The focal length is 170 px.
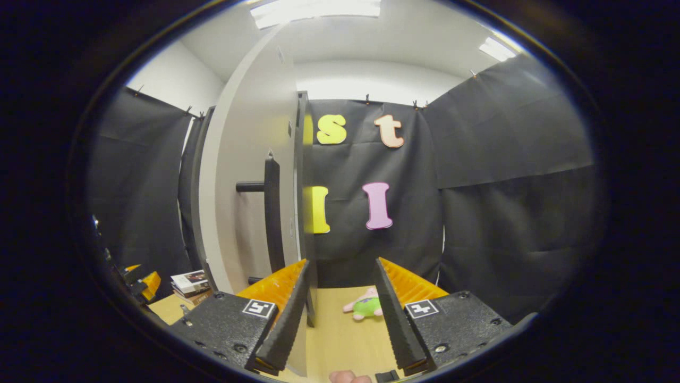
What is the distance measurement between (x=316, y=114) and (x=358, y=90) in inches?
16.76

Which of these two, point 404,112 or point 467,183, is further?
point 404,112

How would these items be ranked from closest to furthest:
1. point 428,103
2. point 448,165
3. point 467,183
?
1. point 467,183
2. point 448,165
3. point 428,103

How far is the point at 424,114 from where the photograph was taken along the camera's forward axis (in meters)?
1.03

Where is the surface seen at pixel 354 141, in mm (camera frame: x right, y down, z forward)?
(84, -391, 1035)

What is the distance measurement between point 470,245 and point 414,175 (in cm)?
62.0

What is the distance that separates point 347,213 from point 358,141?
52.0 cm

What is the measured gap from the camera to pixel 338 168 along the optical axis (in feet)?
3.37

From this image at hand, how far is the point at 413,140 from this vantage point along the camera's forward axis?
40.39 inches

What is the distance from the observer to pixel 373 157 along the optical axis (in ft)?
3.36

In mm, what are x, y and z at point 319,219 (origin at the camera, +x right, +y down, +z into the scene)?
(-130, 166, 999)

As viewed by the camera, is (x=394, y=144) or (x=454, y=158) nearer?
(x=454, y=158)

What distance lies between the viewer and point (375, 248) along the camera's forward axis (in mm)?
990

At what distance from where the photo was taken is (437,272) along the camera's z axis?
0.98 m

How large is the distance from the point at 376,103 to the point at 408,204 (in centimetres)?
84.3

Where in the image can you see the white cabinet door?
(244, 175)

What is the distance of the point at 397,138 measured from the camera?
1027 mm

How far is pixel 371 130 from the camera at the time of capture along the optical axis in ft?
3.40
